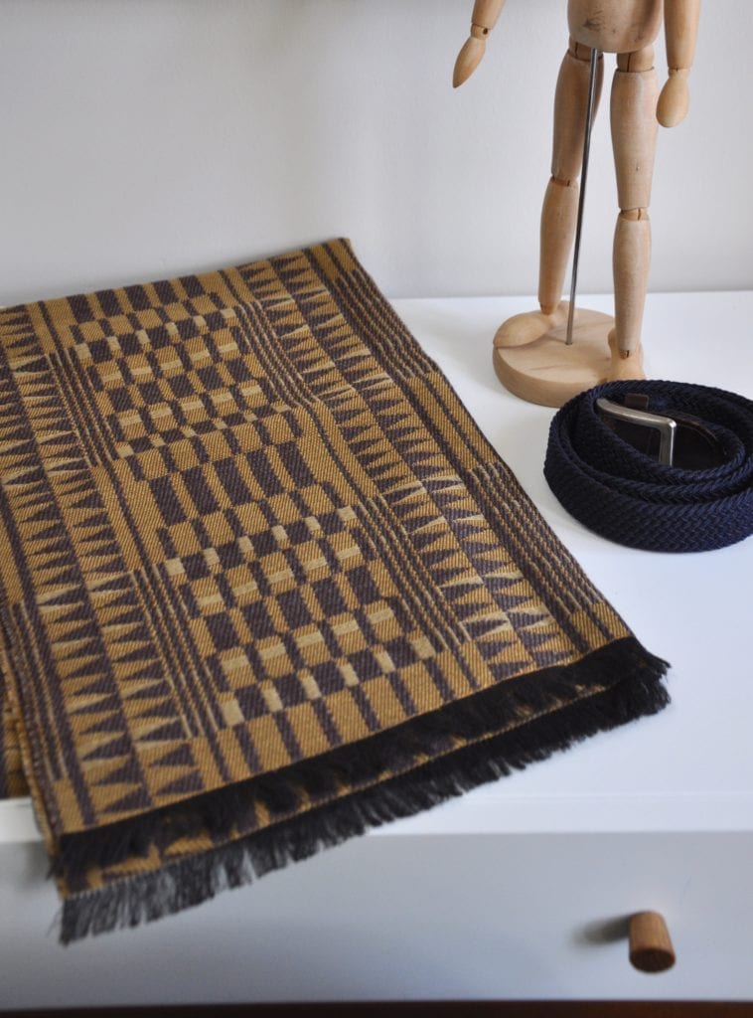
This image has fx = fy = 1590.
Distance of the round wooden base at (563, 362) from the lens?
32.7 inches.
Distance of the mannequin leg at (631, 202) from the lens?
30.2 inches.
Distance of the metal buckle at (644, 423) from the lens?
29.6 inches.
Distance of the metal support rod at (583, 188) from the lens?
30.9 inches.
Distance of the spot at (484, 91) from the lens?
33.9 inches.
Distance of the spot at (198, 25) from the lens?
32.9 inches.
